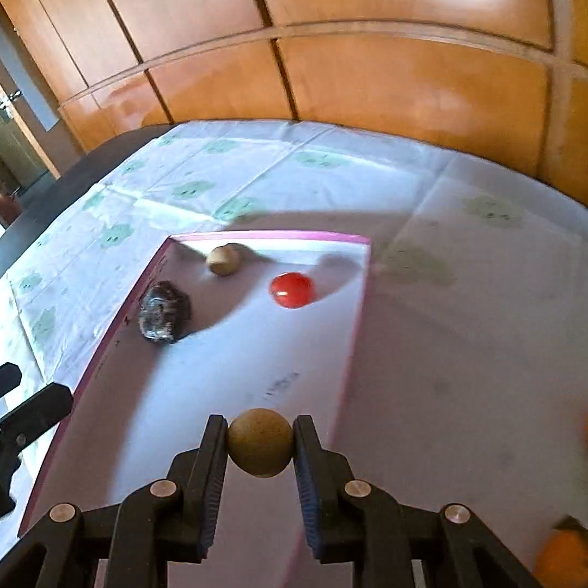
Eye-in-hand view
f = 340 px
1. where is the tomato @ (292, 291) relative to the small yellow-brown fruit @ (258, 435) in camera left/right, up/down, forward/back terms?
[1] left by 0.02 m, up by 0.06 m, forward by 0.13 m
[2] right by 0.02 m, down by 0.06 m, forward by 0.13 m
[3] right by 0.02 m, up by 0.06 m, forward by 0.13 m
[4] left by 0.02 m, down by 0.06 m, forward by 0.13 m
[3] right by 0.02 m, up by 0.06 m, forward by 0.13 m
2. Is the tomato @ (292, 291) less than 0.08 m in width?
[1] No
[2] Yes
[2] Yes
